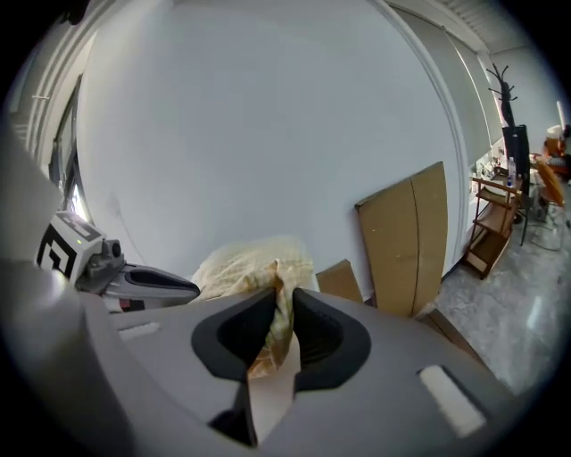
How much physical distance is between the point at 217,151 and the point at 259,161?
15.4cm

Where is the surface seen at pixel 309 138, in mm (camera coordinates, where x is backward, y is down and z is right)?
(-405, -290, 84)

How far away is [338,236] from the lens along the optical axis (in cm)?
50.7

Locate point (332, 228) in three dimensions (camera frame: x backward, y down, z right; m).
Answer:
(-0.498, 0.016, 0.184)

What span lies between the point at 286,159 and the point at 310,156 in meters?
0.08

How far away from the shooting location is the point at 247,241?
50.0 cm

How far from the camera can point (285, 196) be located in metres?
0.46

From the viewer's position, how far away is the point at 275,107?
370 mm

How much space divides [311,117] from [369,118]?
0.764 ft

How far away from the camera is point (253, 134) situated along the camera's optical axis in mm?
396

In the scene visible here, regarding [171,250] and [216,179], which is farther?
[171,250]

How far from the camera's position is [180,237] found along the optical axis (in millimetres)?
491

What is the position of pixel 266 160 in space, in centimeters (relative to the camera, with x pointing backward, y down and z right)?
(-42.3, -21.6, -6.0)

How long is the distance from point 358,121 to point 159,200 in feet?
2.77

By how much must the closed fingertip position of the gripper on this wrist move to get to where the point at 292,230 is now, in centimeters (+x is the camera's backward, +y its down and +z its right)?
(-38.8, -3.1, 3.6)

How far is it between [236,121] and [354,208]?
52.7cm

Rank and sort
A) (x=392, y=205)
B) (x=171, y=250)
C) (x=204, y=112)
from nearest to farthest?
1. (x=204, y=112)
2. (x=392, y=205)
3. (x=171, y=250)

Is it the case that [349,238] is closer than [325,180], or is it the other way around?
[325,180]

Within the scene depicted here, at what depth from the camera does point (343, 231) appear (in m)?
0.50

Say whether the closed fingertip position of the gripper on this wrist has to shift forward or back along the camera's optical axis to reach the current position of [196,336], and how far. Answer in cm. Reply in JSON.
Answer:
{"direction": "back", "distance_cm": 6.6}

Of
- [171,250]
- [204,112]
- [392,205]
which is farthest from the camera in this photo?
[171,250]

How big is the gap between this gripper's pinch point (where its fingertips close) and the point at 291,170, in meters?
0.41

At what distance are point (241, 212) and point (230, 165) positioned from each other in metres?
0.17

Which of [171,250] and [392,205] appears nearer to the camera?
[392,205]

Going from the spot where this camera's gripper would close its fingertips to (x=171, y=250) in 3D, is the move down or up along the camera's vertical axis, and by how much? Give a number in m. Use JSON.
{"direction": "down", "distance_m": 0.065}

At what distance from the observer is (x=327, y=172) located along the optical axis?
0.44 m

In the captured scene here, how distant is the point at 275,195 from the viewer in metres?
0.46
